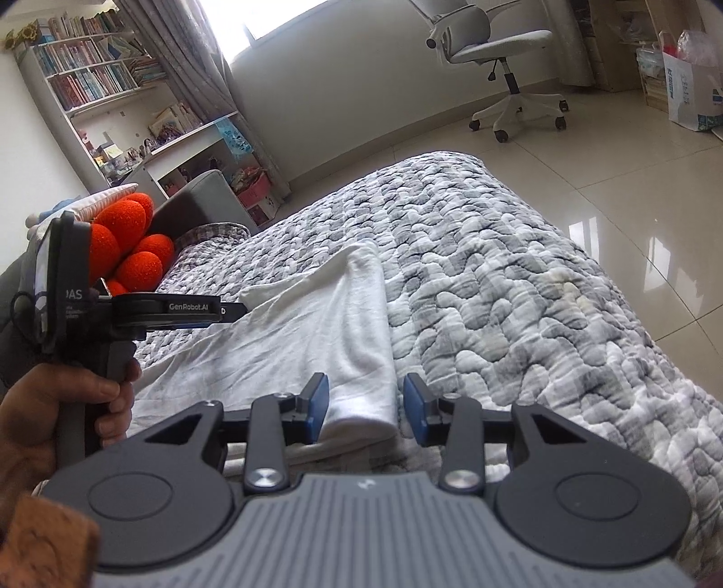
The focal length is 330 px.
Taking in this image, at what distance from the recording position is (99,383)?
165 millimetres

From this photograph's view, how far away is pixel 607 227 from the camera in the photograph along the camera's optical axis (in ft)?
2.297

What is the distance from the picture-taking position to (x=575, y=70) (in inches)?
54.05

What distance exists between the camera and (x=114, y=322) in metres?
0.177

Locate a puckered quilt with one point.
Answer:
(497, 290)

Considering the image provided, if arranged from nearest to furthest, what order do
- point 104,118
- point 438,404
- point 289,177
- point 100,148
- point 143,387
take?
point 438,404, point 143,387, point 100,148, point 104,118, point 289,177

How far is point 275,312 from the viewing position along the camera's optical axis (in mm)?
264

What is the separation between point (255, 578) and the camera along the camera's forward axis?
0.105 ft

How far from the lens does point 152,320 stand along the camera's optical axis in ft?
0.623

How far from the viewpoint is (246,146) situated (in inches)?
69.27

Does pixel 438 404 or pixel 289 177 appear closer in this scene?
pixel 438 404

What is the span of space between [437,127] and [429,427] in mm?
2258

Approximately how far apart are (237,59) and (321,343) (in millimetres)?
2344

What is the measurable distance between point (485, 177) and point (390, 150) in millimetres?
1871

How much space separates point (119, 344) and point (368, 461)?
194 mm

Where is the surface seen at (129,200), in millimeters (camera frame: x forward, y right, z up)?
(649, -570, 242)

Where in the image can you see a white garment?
[316, 326]

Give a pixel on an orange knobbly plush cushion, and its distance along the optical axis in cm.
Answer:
(131,253), 68.3 cm

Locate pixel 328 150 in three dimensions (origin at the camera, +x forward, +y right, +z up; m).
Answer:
(2.126, -0.234, 1.014)

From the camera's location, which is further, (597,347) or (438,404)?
(597,347)
